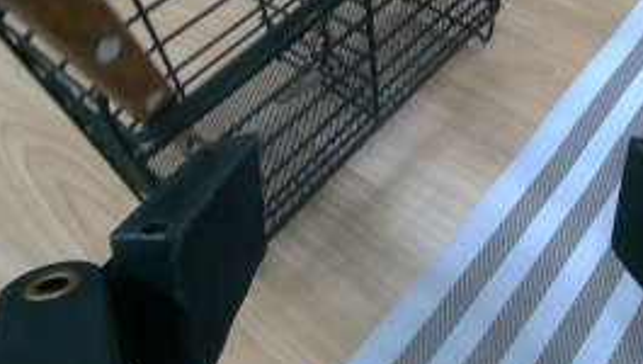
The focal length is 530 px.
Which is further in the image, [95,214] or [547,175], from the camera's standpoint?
[95,214]

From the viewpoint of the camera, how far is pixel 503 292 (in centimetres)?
22.9

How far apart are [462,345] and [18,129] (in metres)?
0.278

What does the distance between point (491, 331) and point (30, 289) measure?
19.3 centimetres

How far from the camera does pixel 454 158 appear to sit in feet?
0.885

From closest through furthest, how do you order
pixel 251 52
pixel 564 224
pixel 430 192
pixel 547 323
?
pixel 251 52 < pixel 547 323 < pixel 564 224 < pixel 430 192

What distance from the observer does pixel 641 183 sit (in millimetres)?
86

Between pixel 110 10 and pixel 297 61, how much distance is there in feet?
0.680

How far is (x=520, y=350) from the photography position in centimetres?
21.5

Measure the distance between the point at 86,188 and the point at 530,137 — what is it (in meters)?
0.238

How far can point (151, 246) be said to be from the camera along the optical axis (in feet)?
0.226

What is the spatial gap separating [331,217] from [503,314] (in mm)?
92

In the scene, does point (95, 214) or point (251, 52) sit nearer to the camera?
point (251, 52)

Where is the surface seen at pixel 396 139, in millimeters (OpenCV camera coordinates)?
(41, -23, 282)

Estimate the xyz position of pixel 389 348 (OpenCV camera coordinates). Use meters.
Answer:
(0.029, 0.070, 0.225)

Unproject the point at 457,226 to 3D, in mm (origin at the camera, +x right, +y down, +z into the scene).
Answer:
(66, 22, 249)

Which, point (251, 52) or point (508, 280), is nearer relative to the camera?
point (251, 52)

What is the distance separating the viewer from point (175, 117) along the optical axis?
15.0cm

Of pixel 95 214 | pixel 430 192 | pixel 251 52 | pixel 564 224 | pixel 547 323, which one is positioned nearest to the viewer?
pixel 251 52

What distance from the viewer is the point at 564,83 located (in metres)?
0.284

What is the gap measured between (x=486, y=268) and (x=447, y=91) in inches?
4.30

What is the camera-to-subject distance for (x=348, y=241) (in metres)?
0.255

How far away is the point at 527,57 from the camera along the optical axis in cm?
29.9
